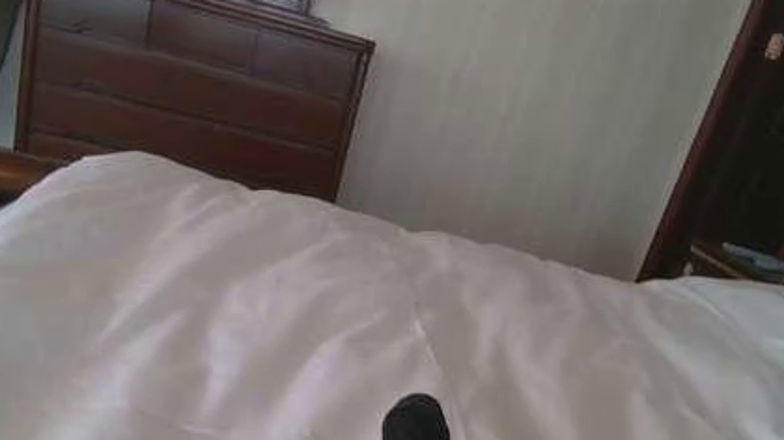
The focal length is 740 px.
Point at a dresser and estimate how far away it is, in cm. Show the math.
Position in the image: (226, 86)
Edges: (24, 52), (355, 112)
Size in the image = √((355 − 24)² + (112 − 52)²) = 336 px
Real size ≈ 113.9 cm
Depth = focal length × real size ÷ size in the image = 740 × 113.9 ÷ 336 = 250.9 cm
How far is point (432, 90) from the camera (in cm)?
315.0
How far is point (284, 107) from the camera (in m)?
2.626
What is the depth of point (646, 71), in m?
3.212
